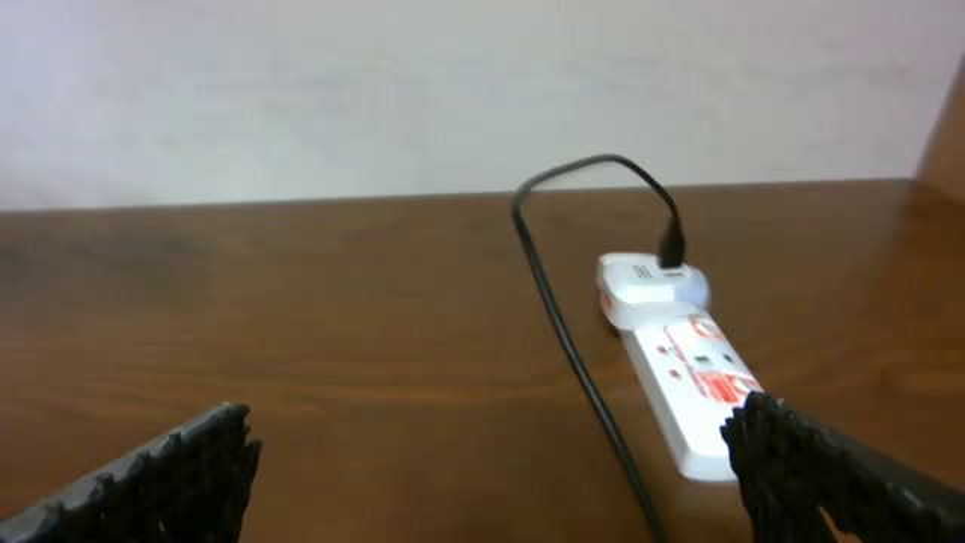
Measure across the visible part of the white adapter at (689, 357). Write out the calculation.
True size: about 6.7 cm
Edge pixels: (640, 381), (726, 340)
Apparent size = sqrt((726 - 640)^2 + (381 - 340)^2) = 95 px
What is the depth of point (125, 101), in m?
0.557
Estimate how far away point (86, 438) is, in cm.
31.0
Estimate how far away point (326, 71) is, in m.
0.544
